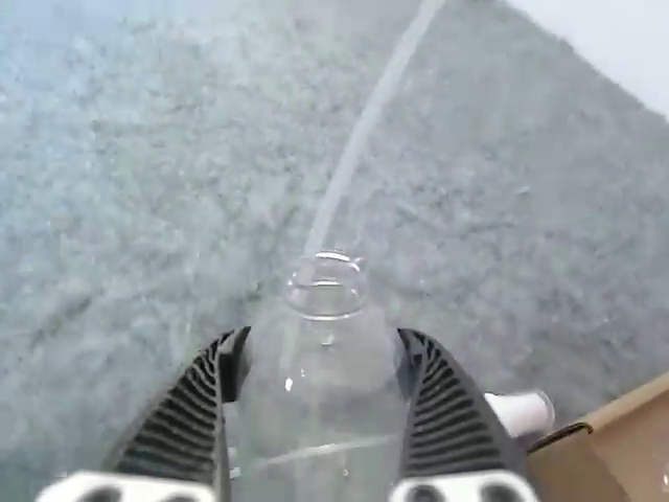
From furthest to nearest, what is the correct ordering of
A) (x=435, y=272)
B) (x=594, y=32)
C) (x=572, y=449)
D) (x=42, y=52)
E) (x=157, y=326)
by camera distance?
(x=594, y=32) > (x=42, y=52) > (x=435, y=272) > (x=157, y=326) > (x=572, y=449)

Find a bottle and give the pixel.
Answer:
(324, 412)

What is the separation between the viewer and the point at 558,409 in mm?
259

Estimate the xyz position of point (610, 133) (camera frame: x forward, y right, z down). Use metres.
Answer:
(0.407, 0.230, -0.102)

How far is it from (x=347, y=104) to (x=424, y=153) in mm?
74

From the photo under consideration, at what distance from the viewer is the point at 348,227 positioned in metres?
0.305

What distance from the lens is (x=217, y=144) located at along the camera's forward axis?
324 millimetres

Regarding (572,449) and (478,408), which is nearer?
(478,408)

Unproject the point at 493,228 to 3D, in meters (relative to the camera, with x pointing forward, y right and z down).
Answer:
(0.327, 0.104, -0.016)

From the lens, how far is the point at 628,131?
41.3 centimetres

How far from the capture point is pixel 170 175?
0.302 m

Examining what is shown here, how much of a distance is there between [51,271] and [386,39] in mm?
334

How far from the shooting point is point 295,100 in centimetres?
36.4

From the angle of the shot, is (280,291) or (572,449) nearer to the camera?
(572,449)

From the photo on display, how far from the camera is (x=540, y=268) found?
314mm

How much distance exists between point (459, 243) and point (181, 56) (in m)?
0.258

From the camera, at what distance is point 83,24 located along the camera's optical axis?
37.6 centimetres

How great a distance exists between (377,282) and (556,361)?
11.3 centimetres
